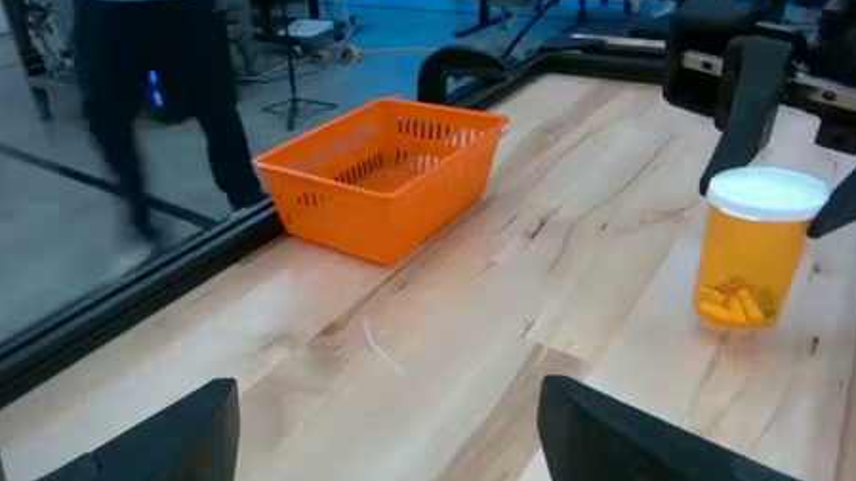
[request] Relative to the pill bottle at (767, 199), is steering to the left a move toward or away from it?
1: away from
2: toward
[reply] 1: away from
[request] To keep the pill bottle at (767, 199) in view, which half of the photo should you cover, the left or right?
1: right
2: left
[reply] 2: left
